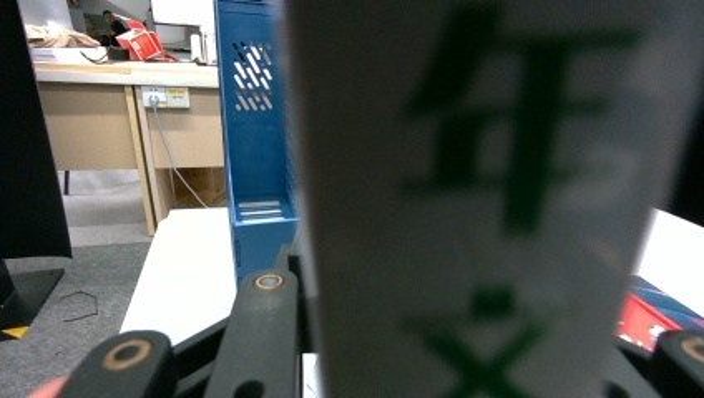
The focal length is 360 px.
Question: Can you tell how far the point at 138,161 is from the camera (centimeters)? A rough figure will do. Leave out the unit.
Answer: 149

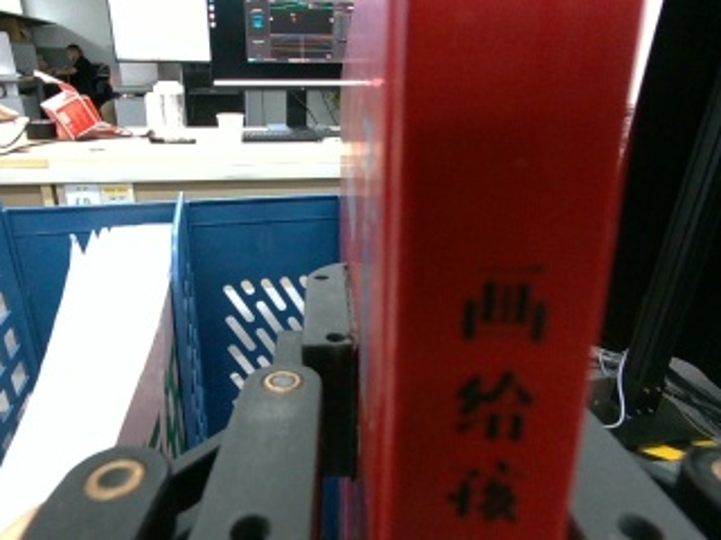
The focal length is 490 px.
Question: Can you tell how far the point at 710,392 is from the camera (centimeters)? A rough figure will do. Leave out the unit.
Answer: 141

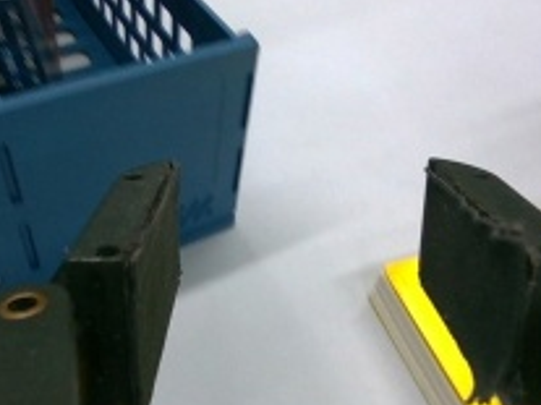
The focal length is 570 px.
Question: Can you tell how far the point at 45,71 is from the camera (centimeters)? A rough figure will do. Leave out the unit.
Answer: 22

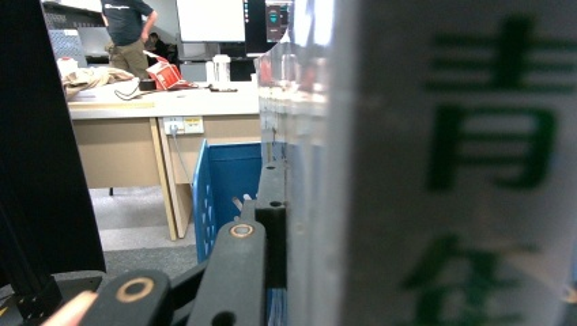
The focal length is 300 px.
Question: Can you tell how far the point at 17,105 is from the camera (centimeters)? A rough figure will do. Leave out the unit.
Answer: 87

